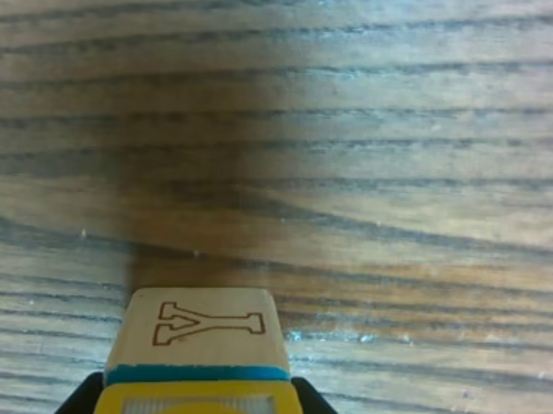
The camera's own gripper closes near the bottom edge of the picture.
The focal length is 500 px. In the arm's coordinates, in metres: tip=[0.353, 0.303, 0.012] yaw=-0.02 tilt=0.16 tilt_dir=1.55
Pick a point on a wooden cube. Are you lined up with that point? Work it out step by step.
Wooden cube: at (198, 334)
Spot straight below the gripper: (213, 353)
Gap right in the image ≈ -0.002 m
Gap up in the image ≈ 0.016 m
Image right, in the arm's axes = (cos(yaw), sin(yaw)) = (cos(-0.02), sin(-0.02)) = (1.000, -0.020)
Image up, in the arm's axes = (-sin(yaw), cos(yaw)) = (0.020, 1.000)
Move = gap right * image right + gap up * image up = -0.002 * (1.000, -0.020) + 0.016 * (0.020, 1.000) = (-0.002, 0.016) m
Goal = tip + move = (0.353, 0.303) + (-0.002, 0.016) = (0.351, 0.319) m
Length of the move = sqrt((-0.002)^2 + 0.016^2) = 0.016 m
Lined up (within 0.02 m)? 0.016 < 0.02, so yes
